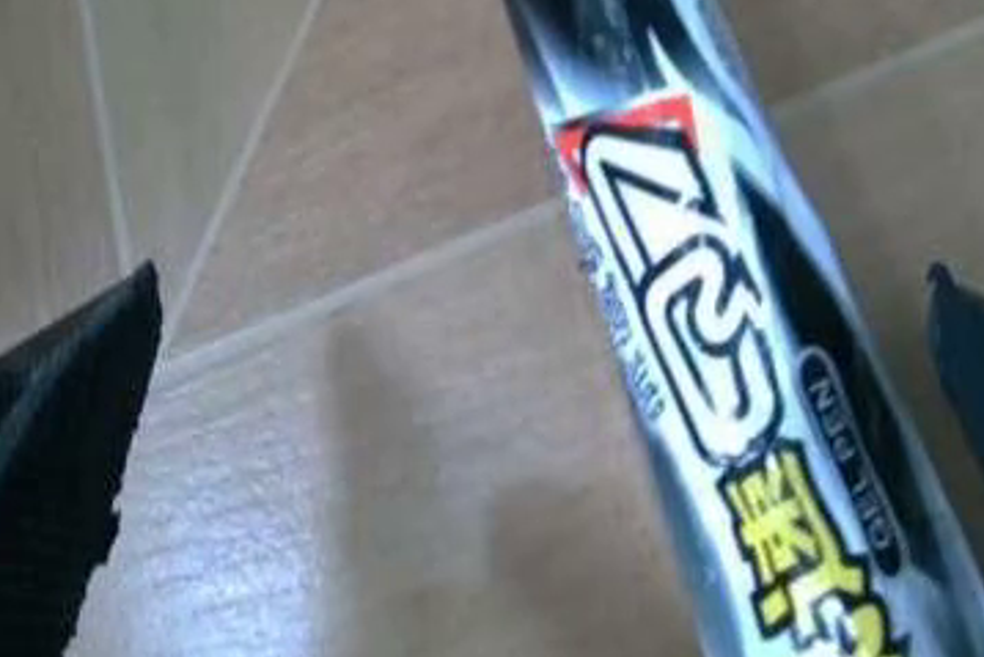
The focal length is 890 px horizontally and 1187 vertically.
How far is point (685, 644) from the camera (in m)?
0.158
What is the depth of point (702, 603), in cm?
13.4
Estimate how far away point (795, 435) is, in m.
0.124
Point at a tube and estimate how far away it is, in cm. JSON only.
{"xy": [746, 416], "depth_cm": 12.7}
